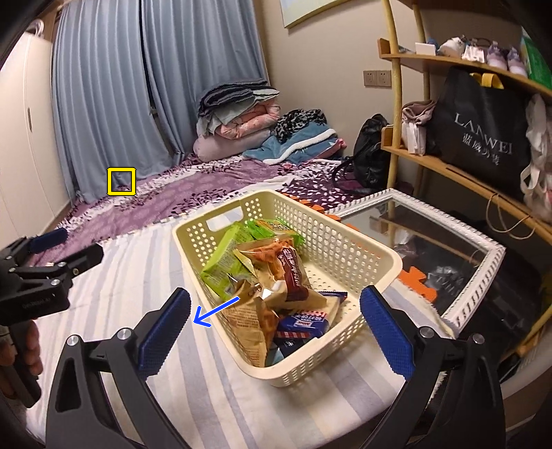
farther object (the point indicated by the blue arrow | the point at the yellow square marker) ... point at the yellow square marker
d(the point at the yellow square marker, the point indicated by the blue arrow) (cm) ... 158.0
